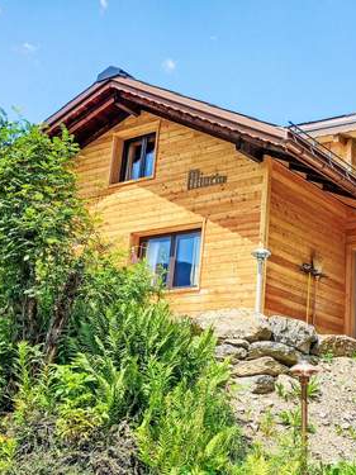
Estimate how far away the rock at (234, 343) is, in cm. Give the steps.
Opposite edges: (223, 340), (249, 345)
Physical size ~ 33.8 cm
Size in pixels = sqrt((249 - 223)**2 + (345 - 340)**2) = 26 px
Focal length ~ 620 px
Distance = focal length * physical size / size in pixels = 620 * 33.8 / 26 = 806.0 cm
